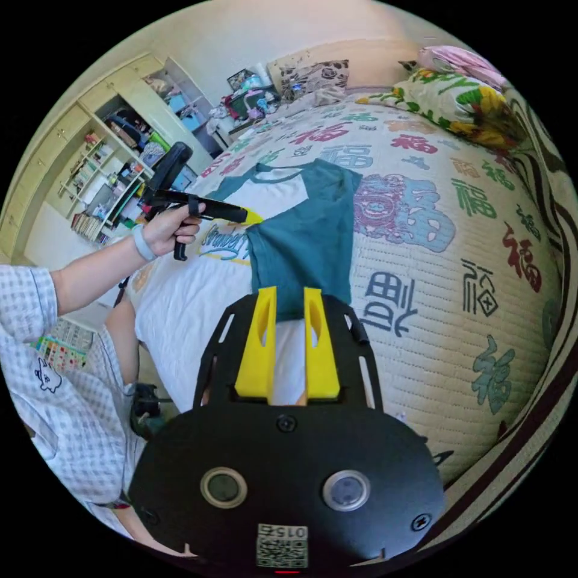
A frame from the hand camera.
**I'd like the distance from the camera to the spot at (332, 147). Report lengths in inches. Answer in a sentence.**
From the lens, the spot at (332, 147) is about 12.4 inches away.

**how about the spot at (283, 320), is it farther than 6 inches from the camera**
yep

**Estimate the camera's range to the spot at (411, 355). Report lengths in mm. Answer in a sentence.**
The spot at (411, 355) lies at roughly 129 millimeters from the camera.

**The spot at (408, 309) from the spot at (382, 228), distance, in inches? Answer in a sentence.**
The Euclidean distance from the spot at (408, 309) to the spot at (382, 228) measures 4.2 inches.

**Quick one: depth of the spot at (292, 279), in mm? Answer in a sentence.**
The range from the camera to the spot at (292, 279) is 206 millimeters.

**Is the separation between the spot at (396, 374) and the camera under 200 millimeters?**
yep

